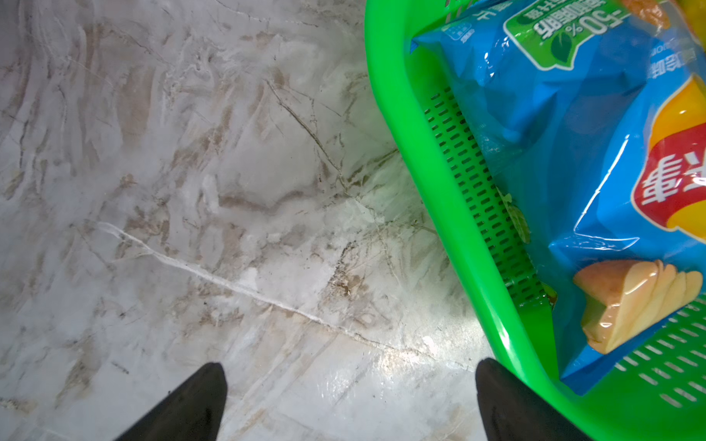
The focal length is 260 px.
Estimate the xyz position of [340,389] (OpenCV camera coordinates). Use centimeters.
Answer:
(-1.0, 12.9, 20.9)

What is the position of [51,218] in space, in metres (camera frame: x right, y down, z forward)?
(-0.249, -0.002, 0.210)

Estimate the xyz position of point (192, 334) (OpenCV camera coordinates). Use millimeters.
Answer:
(-132, 88, 210)

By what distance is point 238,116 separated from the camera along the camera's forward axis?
20.7 centimetres

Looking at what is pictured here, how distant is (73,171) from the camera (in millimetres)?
209

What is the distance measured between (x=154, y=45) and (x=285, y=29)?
10.6cm

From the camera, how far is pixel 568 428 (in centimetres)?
6.1

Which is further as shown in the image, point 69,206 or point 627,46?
point 69,206

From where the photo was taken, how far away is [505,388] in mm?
76

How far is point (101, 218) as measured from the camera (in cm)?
21.0

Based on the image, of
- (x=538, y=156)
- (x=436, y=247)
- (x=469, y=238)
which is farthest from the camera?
(x=436, y=247)

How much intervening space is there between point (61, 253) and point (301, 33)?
259 millimetres

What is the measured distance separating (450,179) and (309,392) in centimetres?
19.3

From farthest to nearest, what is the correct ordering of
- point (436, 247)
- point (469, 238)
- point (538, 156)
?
point (436, 247) → point (538, 156) → point (469, 238)

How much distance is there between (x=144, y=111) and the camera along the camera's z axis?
8.18 inches

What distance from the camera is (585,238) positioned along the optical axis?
124 millimetres

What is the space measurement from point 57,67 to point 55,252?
141 mm

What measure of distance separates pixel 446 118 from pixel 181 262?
0.23 meters

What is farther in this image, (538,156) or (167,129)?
(167,129)

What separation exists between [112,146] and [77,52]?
7.6cm

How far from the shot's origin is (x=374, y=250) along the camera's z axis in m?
0.21

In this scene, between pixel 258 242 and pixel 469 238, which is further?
pixel 258 242

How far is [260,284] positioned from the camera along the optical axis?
8.21 inches
